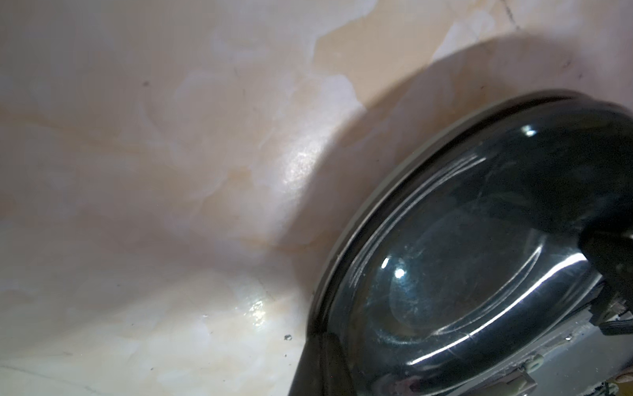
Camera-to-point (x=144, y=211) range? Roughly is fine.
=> Along the camera's viewing axis, point (x=144, y=211) is 0.07 meters out.
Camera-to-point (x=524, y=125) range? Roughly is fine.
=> Along the camera's viewing axis, point (x=524, y=125) is 0.08 meters out.
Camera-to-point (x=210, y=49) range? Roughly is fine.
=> Along the camera's viewing axis, point (x=210, y=49) is 0.06 meters out.
